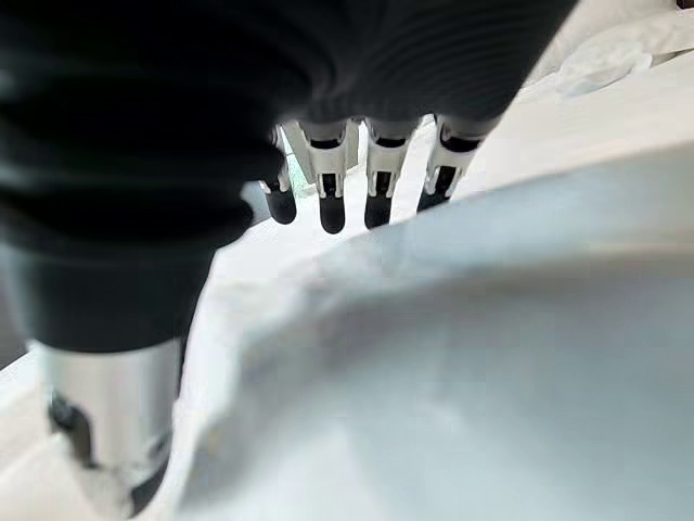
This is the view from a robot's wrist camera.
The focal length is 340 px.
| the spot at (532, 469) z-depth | 11.0 cm |
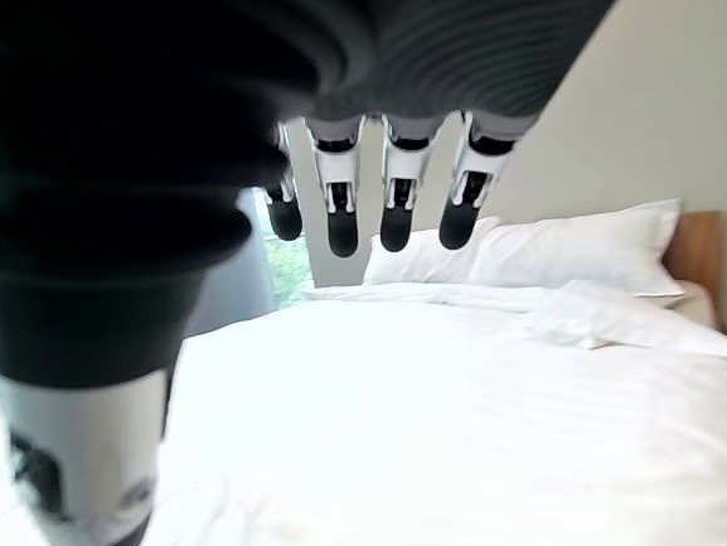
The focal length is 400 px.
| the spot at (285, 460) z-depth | 45.9 cm |
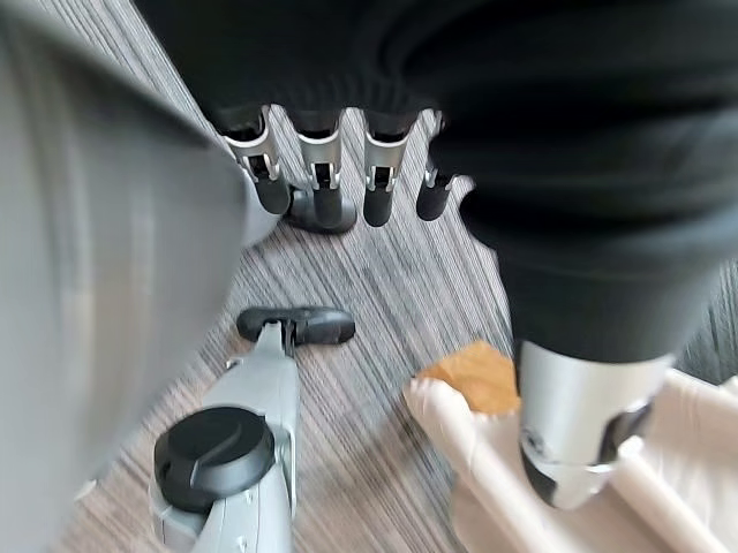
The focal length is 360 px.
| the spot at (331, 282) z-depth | 60.6 cm |
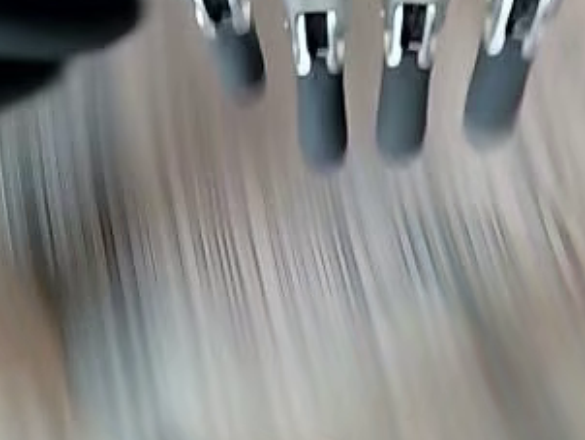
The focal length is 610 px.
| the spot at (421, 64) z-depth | 16.1 cm |
